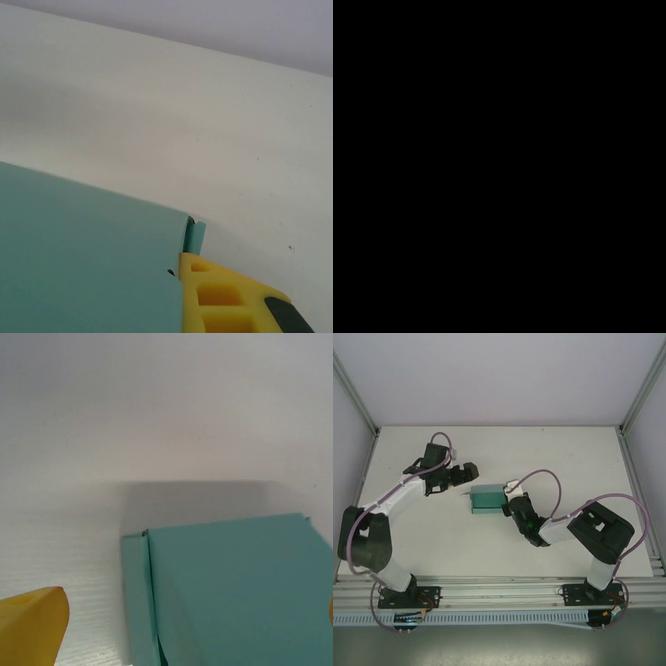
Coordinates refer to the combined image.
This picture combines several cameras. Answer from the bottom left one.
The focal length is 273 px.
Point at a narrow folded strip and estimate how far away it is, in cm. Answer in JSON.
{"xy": [138, 600], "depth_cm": 18.9}
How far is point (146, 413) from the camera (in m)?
0.200
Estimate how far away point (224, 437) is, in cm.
23.9
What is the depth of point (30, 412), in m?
0.161
